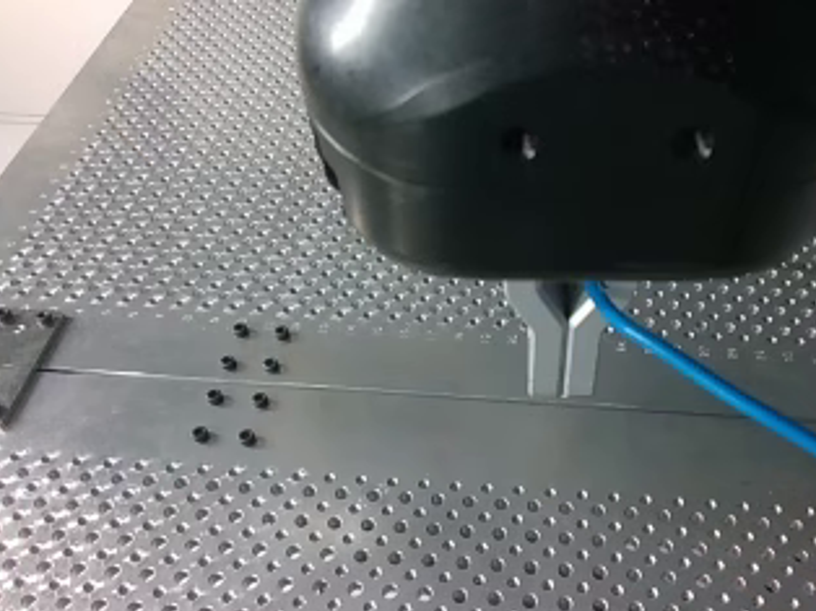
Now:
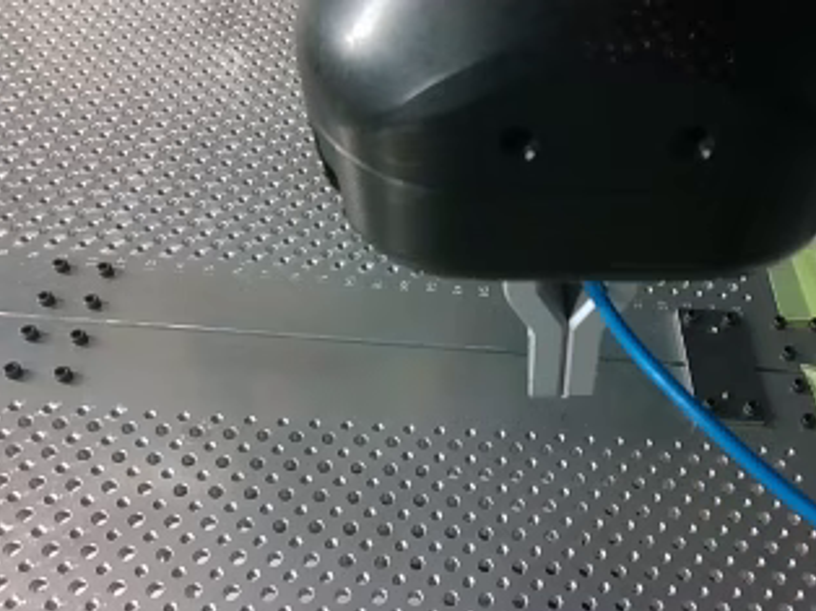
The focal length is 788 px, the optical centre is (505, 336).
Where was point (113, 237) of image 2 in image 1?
[287, 302]
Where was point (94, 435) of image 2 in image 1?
[278, 499]
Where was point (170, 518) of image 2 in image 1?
[352, 585]
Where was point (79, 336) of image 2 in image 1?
[261, 399]
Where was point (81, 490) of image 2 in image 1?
[267, 554]
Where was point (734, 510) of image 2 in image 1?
out of view
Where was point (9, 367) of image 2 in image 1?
[197, 432]
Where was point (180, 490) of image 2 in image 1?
[361, 555]
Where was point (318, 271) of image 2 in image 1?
[481, 330]
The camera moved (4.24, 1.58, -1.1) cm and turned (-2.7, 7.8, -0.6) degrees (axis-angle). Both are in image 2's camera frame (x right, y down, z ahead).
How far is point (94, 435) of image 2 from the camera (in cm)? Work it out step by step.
Same point in image 1: (278, 499)
Lens distortion: small
With the camera's turn undone = (278, 499) rotated by (2.7, -7.8, 0.6) degrees = (157, 465)
Shift in x = 157 - 94 = 63 px
Pixels from centre = 157 - 505 = -348 px
Depth = (focal length * move right - pixels from centre * move ahead) / shift = (788 * 4.24 - (-348) * (-1.1)) / 63 = (3341.12 - 382.8) / 63 = 2958.32 / 63 = 47.0 cm
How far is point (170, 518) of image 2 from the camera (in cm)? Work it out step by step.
Same point in image 1: (352, 585)
Lens distortion: small
With the camera's turn undone = (352, 585) rotated by (2.7, -7.8, 0.6) degrees = (237, 551)
Shift in x = 237 - 170 = 67 px
Pixels from centre = 237 - 505 = -268 px
Depth = (focal length * move right - pixels from centre * move ahead) / shift = (788 * 4.24 - (-268) * (-1.1)) / 67 = (3341.12 - 294.8) / 67 = 3046.32 / 67 = 45.5 cm
